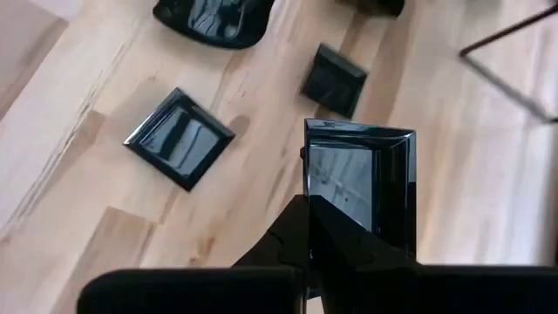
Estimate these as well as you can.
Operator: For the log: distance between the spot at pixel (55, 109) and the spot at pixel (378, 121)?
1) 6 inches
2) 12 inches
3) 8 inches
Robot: 2
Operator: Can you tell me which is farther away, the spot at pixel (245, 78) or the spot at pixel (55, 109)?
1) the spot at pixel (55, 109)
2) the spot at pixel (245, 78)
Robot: 2
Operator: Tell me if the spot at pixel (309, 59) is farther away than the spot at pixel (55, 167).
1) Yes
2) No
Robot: 1
